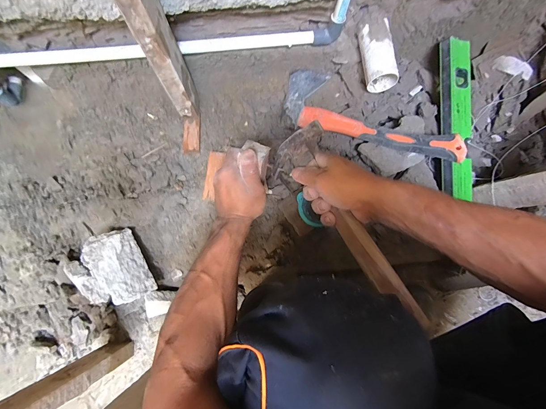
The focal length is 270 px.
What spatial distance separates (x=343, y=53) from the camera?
23.46 inches

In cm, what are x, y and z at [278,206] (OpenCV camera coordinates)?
(1.1, 0.6, 59.0)

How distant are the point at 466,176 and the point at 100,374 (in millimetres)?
801

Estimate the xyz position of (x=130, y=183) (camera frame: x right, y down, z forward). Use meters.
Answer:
(-0.324, -0.047, 0.621)

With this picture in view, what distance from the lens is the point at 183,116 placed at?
653 mm

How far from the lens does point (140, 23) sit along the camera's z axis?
40.8cm

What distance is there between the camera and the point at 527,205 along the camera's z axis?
502mm

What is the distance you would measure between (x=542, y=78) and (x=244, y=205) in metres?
0.712

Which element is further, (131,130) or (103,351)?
(131,130)

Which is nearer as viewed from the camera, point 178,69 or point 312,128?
point 312,128

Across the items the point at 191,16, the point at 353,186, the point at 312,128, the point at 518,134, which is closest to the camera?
the point at 353,186

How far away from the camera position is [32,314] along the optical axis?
1.914 feet

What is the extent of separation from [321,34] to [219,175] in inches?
15.08

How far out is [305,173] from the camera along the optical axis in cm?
39.0

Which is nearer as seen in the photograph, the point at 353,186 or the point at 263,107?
the point at 353,186

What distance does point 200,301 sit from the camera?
313 mm

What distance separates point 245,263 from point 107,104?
1.625ft

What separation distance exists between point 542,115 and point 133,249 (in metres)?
0.924

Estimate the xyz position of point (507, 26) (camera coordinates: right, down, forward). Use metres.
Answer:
(0.485, -0.369, 0.579)

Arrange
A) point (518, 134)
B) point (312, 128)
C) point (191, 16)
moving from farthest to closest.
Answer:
point (518, 134), point (191, 16), point (312, 128)

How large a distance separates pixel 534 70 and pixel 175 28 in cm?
77.6

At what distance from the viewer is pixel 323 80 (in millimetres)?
613

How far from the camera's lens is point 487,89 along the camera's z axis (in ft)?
2.094
